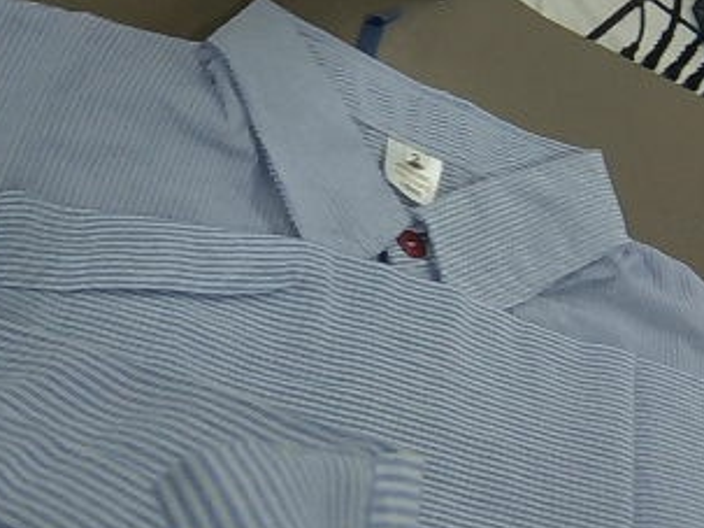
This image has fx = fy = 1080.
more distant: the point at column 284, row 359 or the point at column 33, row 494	point at column 284, row 359
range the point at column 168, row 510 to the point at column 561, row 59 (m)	0.373
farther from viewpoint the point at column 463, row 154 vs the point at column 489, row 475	point at column 463, row 154
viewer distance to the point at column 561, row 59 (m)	0.513
